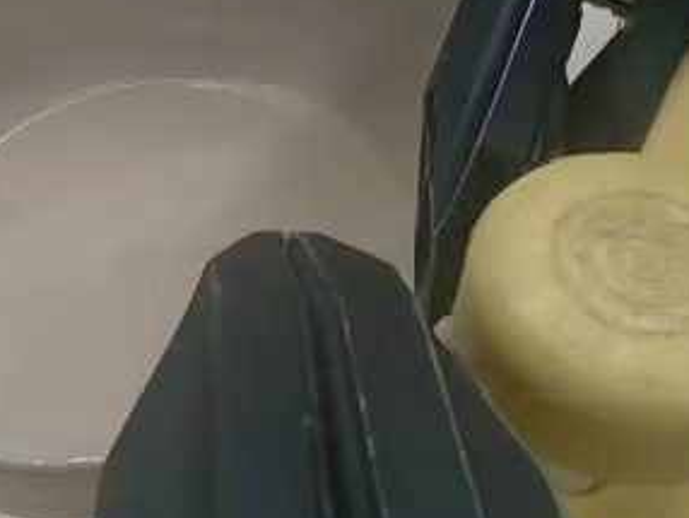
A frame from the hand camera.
Estimate, in the real 3D scene, the distance from the spot at pixel (x=639, y=333) to the spot at pixel (x=567, y=405). I need it in cm. Tell me briefly. About 0.8 cm, straight-line.
In this picture, how far from the camera is the bowl @ (x=8, y=227) (cm)? Tell me briefly. Depth: 17.8 cm.
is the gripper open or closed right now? at least partly open
Tell me the distance between the spot at pixel (x=516, y=442) and the bowl @ (x=8, y=227). I need it in cm. Tell me briefly. About 13.6 cm, straight-line.
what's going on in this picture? dark gripper fingers are next to a rounded yellow object with rings on its end, with a pale, shallow dish or bowl behind them.
Is it the spot at pixel (x=591, y=193) or the spot at pixel (x=516, y=442) that's closer to the camera? Tell me briefly. The spot at pixel (x=516, y=442) is closer.
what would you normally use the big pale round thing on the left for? it looks like a dish or bowl, normally used for holding or serving food.
